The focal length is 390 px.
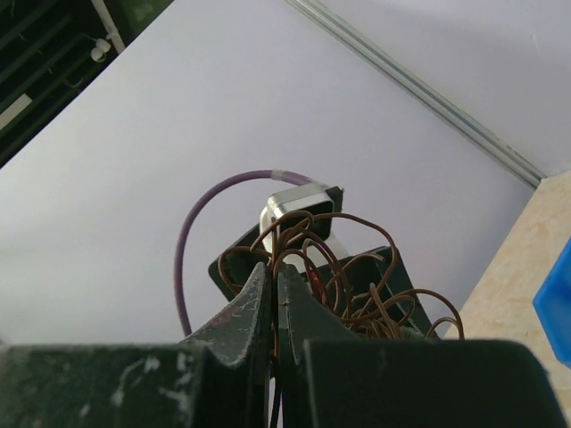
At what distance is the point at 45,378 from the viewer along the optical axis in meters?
0.03

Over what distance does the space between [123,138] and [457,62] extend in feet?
2.36

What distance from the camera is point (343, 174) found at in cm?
86.3

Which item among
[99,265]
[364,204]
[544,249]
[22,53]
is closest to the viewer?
[544,249]

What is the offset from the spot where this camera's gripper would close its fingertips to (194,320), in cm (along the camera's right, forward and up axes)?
(-17.7, 61.6, -19.0)

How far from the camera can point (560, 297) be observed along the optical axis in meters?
0.42

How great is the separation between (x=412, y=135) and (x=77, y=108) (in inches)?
29.50

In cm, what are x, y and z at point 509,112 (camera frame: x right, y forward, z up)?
(47.5, 80.5, 21.4)

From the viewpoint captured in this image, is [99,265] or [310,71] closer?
[99,265]

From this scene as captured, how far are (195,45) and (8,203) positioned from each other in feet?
1.71

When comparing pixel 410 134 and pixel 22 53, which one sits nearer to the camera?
pixel 410 134

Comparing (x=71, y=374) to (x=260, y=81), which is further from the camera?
(x=260, y=81)

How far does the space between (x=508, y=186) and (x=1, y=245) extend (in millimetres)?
1100

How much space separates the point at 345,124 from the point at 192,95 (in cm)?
35.1

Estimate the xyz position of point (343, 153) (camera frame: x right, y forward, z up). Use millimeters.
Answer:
(132, 872, 136)

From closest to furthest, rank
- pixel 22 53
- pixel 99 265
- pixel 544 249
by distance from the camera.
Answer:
pixel 544 249 < pixel 99 265 < pixel 22 53

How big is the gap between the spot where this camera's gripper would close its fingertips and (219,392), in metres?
0.11

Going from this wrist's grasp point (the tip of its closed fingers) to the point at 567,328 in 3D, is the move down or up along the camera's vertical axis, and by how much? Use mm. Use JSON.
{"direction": "down", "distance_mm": 104}

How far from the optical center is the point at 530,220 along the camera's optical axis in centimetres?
77.9

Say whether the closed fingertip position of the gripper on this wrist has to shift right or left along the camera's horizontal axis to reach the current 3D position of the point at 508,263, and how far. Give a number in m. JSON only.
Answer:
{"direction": "right", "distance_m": 0.438}

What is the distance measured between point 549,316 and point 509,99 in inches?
20.96

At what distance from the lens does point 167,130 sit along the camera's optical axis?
836 millimetres

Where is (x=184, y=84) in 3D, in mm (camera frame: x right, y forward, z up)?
(-225, 862, 289)

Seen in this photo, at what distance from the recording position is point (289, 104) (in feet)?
2.88

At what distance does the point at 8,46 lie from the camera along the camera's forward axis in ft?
7.72

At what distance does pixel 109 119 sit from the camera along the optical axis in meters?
0.83

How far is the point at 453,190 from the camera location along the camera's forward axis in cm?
88.0
